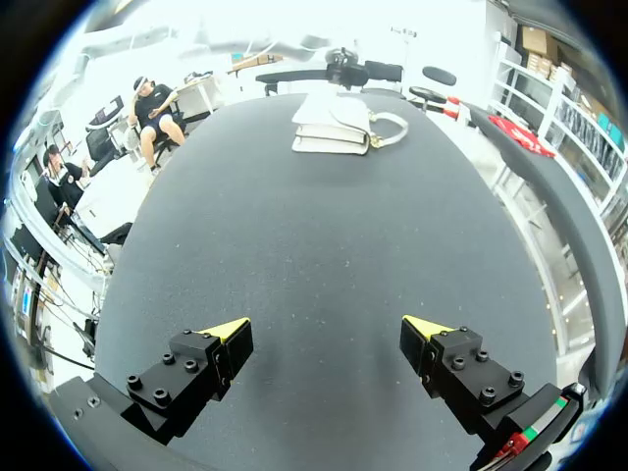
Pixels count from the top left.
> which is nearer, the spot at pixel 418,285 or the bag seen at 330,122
spot at pixel 418,285
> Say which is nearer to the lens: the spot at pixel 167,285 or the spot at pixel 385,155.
spot at pixel 167,285
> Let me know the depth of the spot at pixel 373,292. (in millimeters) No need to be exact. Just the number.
202
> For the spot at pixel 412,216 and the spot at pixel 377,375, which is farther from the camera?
spot at pixel 412,216
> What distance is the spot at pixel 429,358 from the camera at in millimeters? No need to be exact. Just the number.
73
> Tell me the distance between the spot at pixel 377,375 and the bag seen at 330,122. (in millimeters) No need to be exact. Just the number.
357
